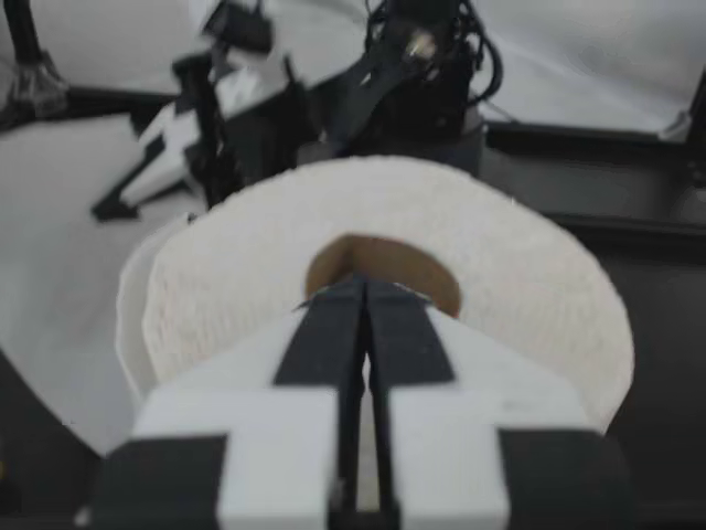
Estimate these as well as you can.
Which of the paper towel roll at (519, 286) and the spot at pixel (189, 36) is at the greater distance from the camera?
The spot at pixel (189, 36).
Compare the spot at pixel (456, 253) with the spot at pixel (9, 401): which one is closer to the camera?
The spot at pixel (456, 253).
